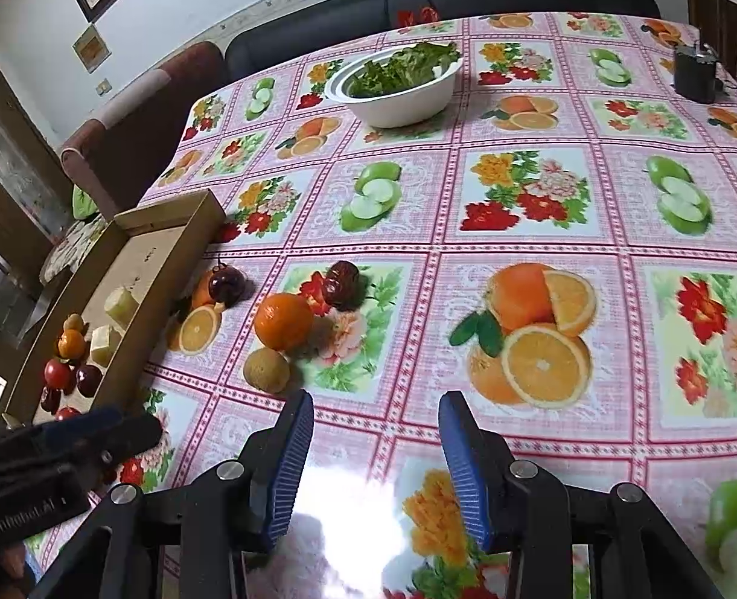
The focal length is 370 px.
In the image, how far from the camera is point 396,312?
22.1cm

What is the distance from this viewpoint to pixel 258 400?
21.5cm

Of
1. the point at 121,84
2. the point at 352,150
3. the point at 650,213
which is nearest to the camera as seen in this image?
the point at 650,213

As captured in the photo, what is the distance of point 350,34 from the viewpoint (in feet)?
3.93

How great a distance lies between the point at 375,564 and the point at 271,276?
0.706ft

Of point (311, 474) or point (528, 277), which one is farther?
point (528, 277)

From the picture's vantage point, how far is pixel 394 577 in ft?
0.42

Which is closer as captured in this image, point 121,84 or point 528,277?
point 528,277

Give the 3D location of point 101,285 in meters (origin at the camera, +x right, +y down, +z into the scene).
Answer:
(-0.336, -0.018, 0.381)

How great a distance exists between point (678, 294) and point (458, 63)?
0.943ft

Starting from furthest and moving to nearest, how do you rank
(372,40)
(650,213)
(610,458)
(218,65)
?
1. (218,65)
2. (372,40)
3. (650,213)
4. (610,458)

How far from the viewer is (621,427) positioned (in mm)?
136

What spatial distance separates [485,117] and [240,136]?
350 millimetres

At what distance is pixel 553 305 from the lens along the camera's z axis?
0.19 metres

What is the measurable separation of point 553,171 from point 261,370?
249 millimetres

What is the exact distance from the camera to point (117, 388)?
0.23m

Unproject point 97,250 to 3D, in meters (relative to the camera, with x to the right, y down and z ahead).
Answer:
(-0.355, -0.066, 0.391)

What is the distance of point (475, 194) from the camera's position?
261 millimetres

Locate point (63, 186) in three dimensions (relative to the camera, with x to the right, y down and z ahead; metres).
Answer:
(-2.728, -1.021, 2.380)

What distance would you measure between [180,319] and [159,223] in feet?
0.60

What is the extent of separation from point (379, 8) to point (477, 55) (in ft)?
3.54

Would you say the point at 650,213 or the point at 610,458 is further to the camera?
the point at 650,213

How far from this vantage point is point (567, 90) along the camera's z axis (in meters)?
0.32
